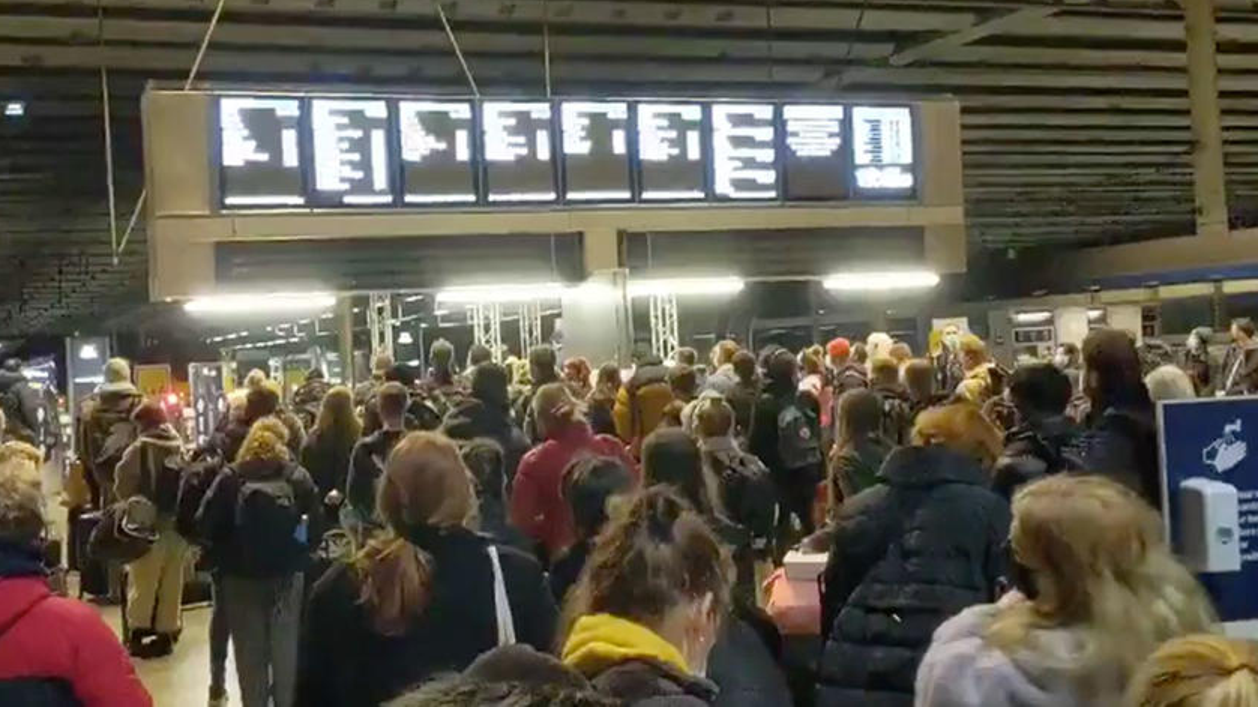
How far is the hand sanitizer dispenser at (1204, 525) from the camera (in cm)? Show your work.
Edge pixels: (1206, 478), (1206, 573)
Real size ~ 21.9 cm
Size in pixels = 573 - 478 = 95 px
Focal length ~ 1580 px
Distance from the camera = focal length * real size / size in pixels = 1580 * 21.9 / 95 = 364.2 cm
